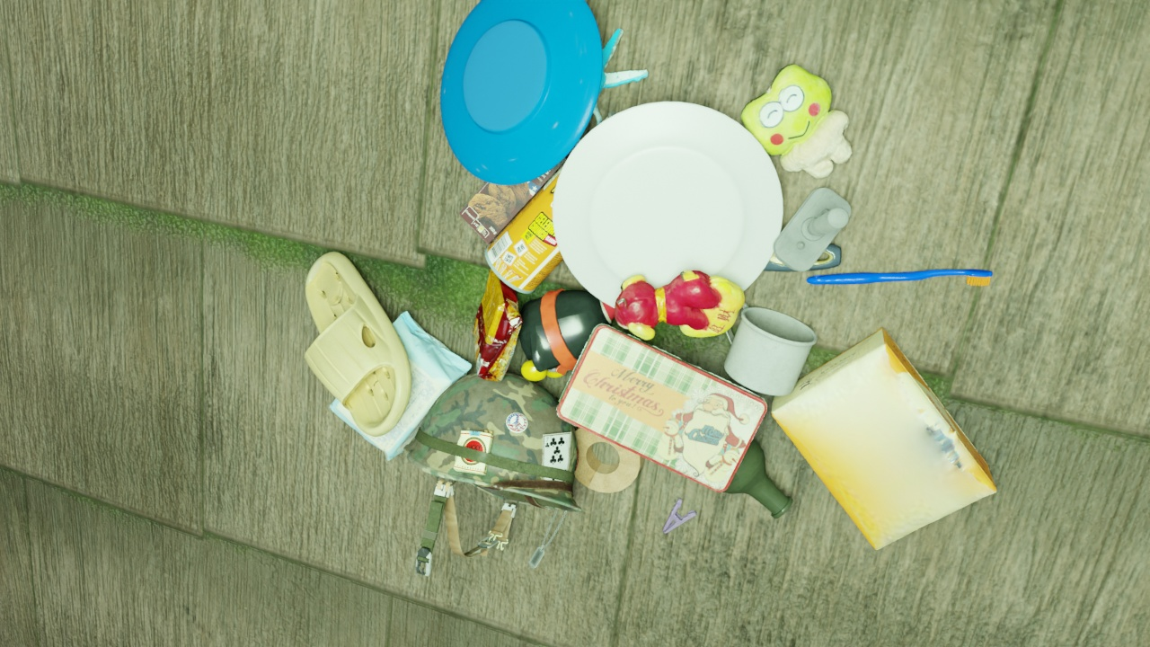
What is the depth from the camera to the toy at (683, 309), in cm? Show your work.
Edges: (605, 308), (744, 303)
True span across the view ≈ 14.7 cm
Apparent span = √((744 − 605)² + (308 − 303)²) = 139 px
Focal length ≈ 820 px
Distance = focal length × true span / apparent span = 820 × 14.7 / 139 = 86.7 cm
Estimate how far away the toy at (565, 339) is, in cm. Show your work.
Edges: (558, 289), (558, 377)
True span across the view ≈ 10.2 cm
Apparent span = 377 − 289 = 88 px
Distance = focal length × true span / apparent span = 820 × 10.2 / 88 = 95.0 cm
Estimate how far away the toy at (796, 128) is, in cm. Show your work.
Edges: (770, 85), (847, 161)
True span across the view ≈ 11.0 cm
Apparent span = √((847 − 770)² + (161 − 85)²) = 108 px
Distance = focal length × true span / apparent span = 820 × 11.0 / 108 = 83.5 cm
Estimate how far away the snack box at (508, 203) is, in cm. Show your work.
Edges: (561, 162), (484, 242)
True span across the view ≈ 12.9 cm
Apparent span = √((561 − 484)² + (242 − 162)²) = 111 px
Distance = focal length × true span / apparent span = 820 × 12.9 / 111 = 95.3 cm
